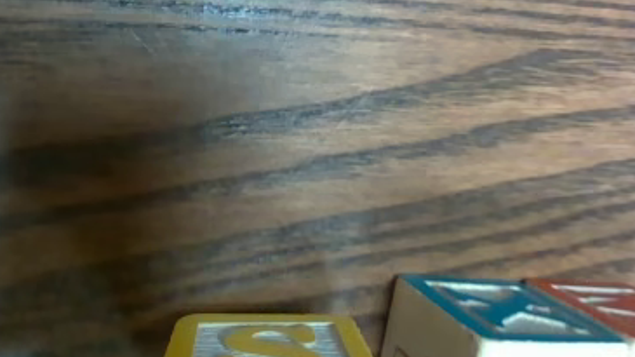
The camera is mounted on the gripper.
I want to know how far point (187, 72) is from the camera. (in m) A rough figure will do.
It's roughly 0.09 m from the lens.
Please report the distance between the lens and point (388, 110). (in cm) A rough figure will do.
Maybe 11 cm.
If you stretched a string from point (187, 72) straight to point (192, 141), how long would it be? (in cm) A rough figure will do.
My estimate is 1 cm.
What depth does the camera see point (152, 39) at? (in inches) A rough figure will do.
4 in, roughly.
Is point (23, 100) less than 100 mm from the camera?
Yes
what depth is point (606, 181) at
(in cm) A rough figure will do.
About 13 cm from the camera.
